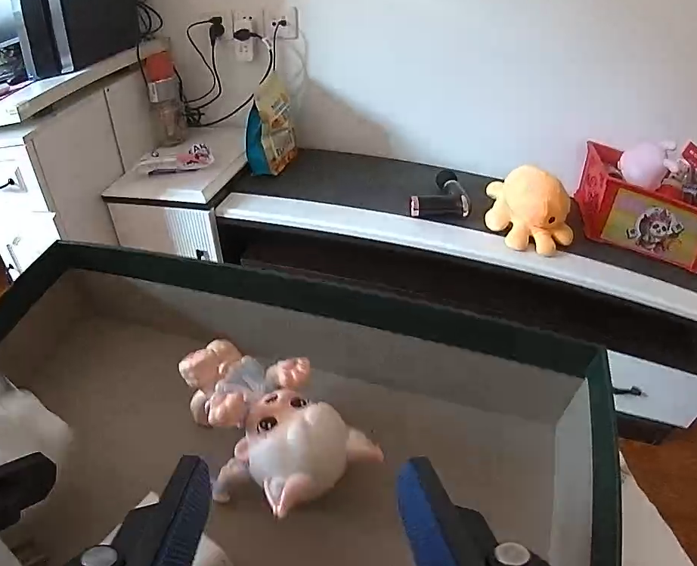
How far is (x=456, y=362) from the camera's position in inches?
7.80

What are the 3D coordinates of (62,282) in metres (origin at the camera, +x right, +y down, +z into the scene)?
(-0.158, -0.005, 0.226)

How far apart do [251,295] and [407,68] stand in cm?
100.8

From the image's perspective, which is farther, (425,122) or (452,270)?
(425,122)

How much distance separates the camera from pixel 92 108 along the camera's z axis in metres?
0.90

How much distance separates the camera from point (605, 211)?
0.91 metres

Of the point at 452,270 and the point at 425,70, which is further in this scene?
the point at 425,70

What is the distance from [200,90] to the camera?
1166 mm

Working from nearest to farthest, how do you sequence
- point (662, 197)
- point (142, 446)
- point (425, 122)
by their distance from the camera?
point (142, 446) → point (662, 197) → point (425, 122)

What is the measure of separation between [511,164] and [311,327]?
106.5 cm

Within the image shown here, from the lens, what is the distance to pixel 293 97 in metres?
1.16

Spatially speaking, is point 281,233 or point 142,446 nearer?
point 142,446

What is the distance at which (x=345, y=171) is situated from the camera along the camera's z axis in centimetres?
112.1

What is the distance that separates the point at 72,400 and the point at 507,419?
21.6 cm

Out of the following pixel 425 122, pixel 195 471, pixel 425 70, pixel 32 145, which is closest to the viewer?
pixel 195 471

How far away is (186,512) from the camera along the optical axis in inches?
3.20

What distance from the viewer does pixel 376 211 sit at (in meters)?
0.96

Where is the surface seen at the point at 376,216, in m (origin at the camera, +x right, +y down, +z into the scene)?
(0.057, -0.136, 0.946)

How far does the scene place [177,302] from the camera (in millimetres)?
223

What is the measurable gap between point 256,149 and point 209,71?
307 millimetres

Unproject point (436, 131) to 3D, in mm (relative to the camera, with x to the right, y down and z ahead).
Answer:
(226, -385, 1127)

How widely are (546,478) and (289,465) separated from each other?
0.385 ft

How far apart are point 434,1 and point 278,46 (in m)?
0.40
